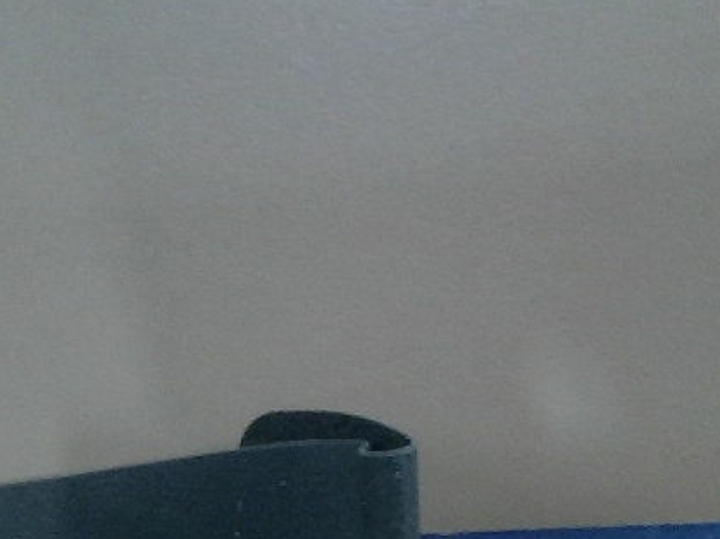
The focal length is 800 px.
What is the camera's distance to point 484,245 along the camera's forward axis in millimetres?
180

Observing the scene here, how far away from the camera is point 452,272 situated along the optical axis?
180 mm

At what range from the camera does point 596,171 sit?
17.8 centimetres

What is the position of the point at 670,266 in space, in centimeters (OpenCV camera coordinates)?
(6.8, -0.1, 17.8)

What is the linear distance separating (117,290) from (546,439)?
4.10 inches

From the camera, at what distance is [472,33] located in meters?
0.18

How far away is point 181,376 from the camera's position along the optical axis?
183 mm

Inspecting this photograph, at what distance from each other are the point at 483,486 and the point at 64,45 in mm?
139

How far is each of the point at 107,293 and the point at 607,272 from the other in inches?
4.47

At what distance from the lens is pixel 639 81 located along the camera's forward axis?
0.18 metres

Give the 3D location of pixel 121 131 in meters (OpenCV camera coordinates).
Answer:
(-0.055, -0.031, 0.183)

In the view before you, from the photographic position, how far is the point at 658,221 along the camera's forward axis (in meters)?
0.18

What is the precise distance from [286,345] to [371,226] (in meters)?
0.03

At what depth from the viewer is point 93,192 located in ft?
0.60

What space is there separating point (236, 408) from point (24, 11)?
0.10m

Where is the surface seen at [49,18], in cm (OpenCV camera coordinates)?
(-7.1, -5.7, 18.2)

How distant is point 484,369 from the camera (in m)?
0.18

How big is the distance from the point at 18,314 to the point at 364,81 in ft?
0.32
